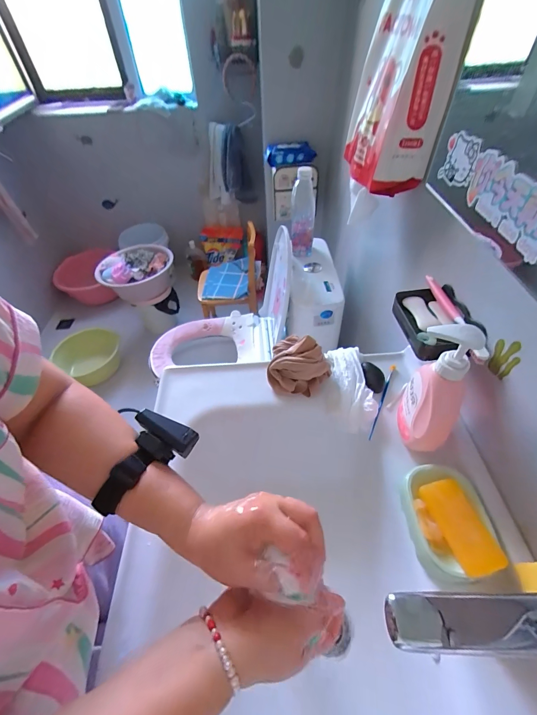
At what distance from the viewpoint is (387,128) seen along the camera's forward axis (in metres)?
0.518

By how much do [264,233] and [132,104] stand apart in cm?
103.3

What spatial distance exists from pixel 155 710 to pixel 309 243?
1.044 m

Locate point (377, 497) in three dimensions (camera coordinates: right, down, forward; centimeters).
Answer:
(16.7, 21.3, 47.3)

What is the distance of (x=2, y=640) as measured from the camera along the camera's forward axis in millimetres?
213

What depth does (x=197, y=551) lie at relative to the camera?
0.279 meters

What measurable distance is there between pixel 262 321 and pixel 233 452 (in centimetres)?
87.3

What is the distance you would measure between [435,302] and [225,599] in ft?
1.627

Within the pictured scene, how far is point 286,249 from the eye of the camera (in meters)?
1.012

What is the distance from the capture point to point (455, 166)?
0.932ft

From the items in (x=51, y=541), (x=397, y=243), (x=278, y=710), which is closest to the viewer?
(x=51, y=541)

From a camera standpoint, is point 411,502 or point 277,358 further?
point 277,358

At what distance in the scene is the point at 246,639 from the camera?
25.0 cm

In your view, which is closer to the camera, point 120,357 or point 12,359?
point 12,359

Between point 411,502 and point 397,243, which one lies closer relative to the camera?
point 411,502

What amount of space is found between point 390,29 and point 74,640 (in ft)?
3.199

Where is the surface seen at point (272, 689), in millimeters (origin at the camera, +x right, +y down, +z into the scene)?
(6, 485, 452)

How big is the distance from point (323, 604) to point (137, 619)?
0.244 m

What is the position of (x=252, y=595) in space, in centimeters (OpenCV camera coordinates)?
(-1.5, 22.1, 28.8)

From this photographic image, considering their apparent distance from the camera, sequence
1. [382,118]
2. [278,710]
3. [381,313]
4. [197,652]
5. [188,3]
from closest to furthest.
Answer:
[197,652]
[278,710]
[382,118]
[381,313]
[188,3]

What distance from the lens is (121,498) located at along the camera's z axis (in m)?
0.305

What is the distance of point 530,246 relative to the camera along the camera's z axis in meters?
0.210

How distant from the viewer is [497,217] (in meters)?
0.237
